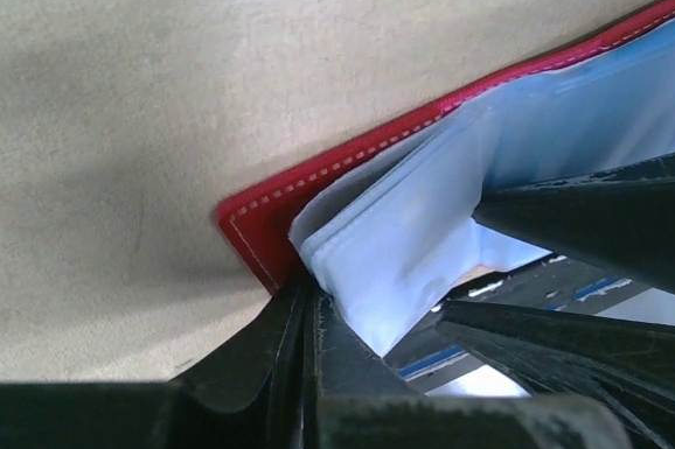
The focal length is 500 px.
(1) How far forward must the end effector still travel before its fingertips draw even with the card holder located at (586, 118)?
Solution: Approximately 3.3cm.
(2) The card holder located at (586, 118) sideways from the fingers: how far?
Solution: Right 8.0cm.
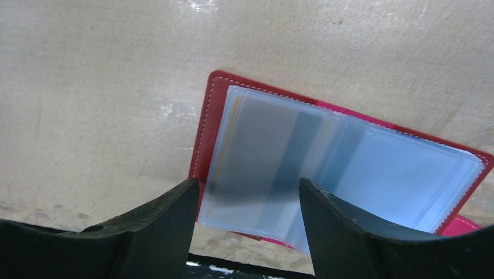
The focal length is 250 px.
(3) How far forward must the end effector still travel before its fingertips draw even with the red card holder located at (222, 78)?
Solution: Approximately 3.6cm.
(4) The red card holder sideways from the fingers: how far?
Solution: Left 1.4cm.
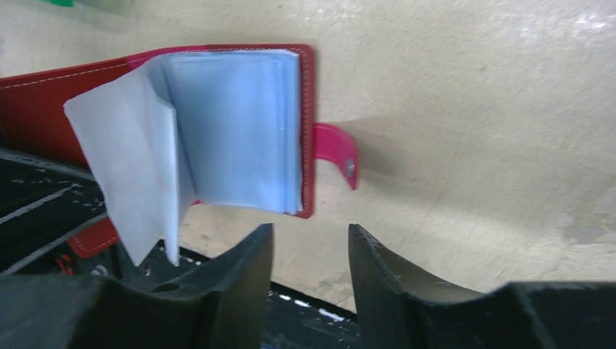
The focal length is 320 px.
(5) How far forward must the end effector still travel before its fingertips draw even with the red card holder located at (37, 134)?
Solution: Approximately 3.0cm.
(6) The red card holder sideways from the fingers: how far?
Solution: Left 12.4cm.
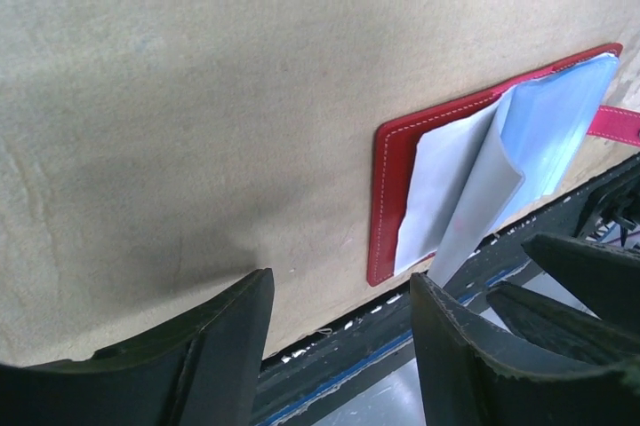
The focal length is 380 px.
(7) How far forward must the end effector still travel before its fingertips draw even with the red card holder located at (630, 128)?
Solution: Approximately 12.1cm.
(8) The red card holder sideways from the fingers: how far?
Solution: Right 18.1cm.
